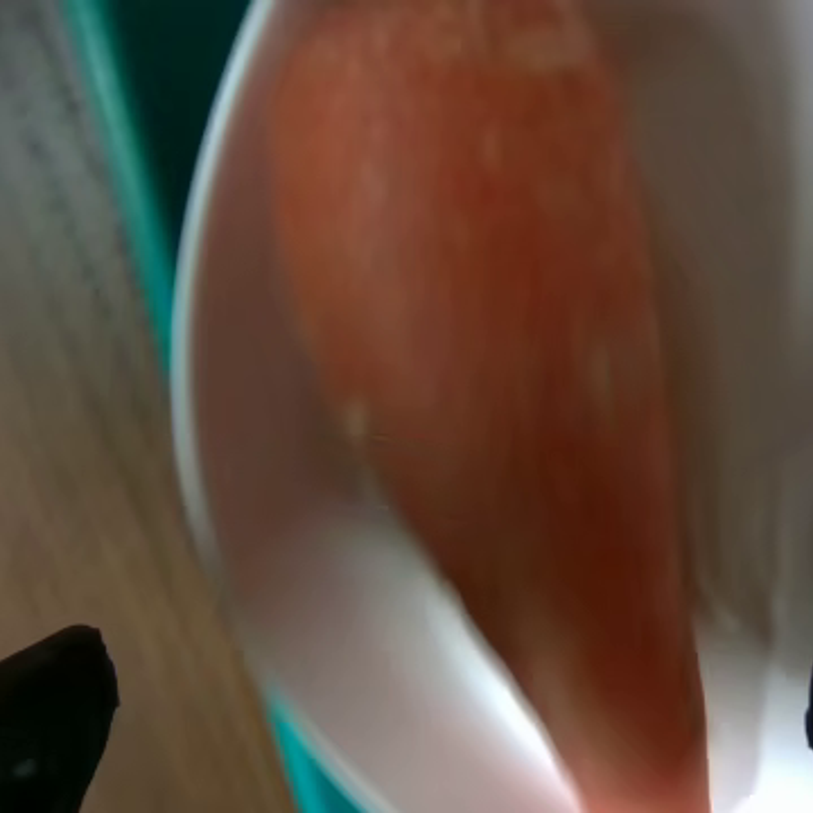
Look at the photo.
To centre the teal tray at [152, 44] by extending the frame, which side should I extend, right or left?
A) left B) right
A)
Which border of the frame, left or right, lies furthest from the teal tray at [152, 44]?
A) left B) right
B)
